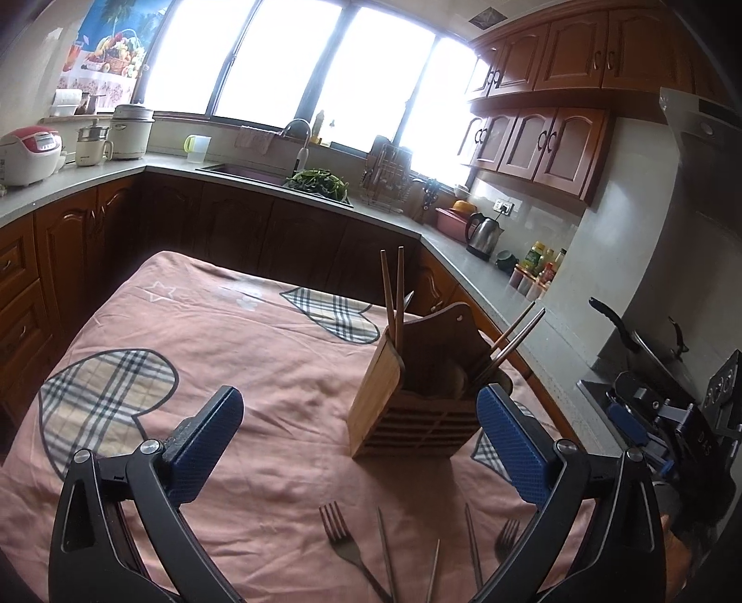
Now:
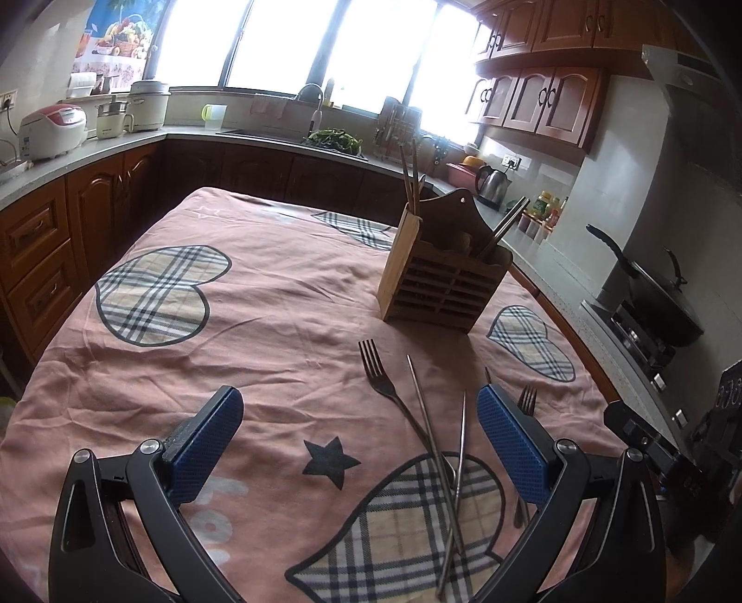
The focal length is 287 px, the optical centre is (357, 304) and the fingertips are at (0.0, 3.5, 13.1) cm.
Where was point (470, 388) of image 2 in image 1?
[445, 535]
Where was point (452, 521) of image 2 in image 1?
out of view
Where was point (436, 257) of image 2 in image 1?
[419, 404]
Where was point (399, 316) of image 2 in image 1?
[372, 454]
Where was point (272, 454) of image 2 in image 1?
out of view
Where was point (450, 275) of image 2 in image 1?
[434, 418]
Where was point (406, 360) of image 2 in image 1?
[375, 513]
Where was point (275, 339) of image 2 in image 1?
[224, 499]
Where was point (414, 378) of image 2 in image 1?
[382, 535]
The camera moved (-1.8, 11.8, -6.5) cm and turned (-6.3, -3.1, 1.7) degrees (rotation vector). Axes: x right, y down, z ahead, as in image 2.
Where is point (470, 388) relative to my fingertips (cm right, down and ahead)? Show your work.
In image 1: (445, 535)
Lens distortion: too large to triangulate
Estimated depth: about 30.3 cm
Right of the camera: about 13.1 cm
Down from the camera: about 9.7 cm
Offset = (right, down, depth) - fingertips = (13.1, 9.7, 30.3) - (0.0, 3.5, 13.1) = (13.1, 6.2, 17.2) cm
Between the fingers? no
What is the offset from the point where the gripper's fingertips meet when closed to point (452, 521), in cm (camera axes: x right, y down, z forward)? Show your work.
In image 1: out of view, so can't triangulate
Estimated depth: about 16.6 cm
Right of the camera: about 7.4 cm
Down from the camera: about 16.8 cm
Offset = (right, down, depth) - fingertips = (7.4, 16.8, 16.6) - (0.0, 3.5, 13.1) = (7.4, 13.3, 3.5) cm
Between the fingers? no
